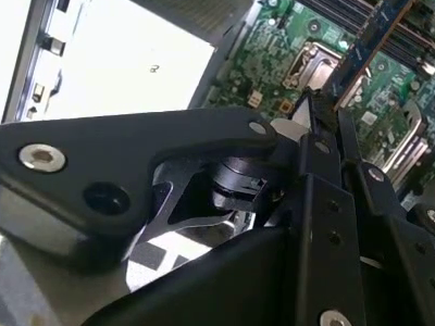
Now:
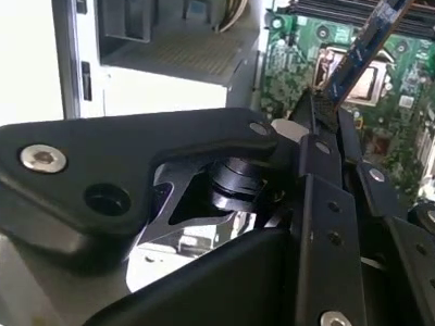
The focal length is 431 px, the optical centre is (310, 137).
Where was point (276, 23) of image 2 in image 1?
[272, 1]
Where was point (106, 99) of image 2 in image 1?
[81, 16]
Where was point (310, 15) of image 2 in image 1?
[308, 6]
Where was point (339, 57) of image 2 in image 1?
[323, 55]
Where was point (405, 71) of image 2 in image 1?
[377, 89]
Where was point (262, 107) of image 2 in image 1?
[230, 78]
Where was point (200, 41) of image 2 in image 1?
out of view
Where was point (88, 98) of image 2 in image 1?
[62, 8]
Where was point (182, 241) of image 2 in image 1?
hidden
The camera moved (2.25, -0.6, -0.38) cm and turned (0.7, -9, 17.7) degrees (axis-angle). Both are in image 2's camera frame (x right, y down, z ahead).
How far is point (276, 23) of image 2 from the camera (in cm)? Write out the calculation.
Match in image 1: (272, 1)
Lens distortion: small
Corrected for the turn = (272, 1) rotated by (-0.7, 9, -17.7) degrees = (300, 15)
Disparity in x = 300 − 276 = 24 px
Pixels from centre = 300 − 310 = -10 px
Depth = (focal length × move right − pixels from centre × move ahead) / disparity = (431 × 2.25 − (-10) × (-0.38)) / 24 = (969.75 − 3.8) / 24 = 965.95 / 24 = 40.2 cm
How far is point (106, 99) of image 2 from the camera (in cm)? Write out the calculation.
Match in image 1: (81, 16)
Lens distortion: small
Corrected for the turn = (81, 16) rotated by (-0.7, 9, -17.7) degrees = (139, 90)
Disparity in x = 139 − 106 = 33 px
Pixels from centre = 139 − 310 = -171 px
Depth = (focal length × move right − pixels from centre × move ahead) / disparity = (431 × 2.25 − (-171) × (-0.38)) / 33 = (969.75 − 64.98) / 33 = 904.77 / 33 = 27.4 cm
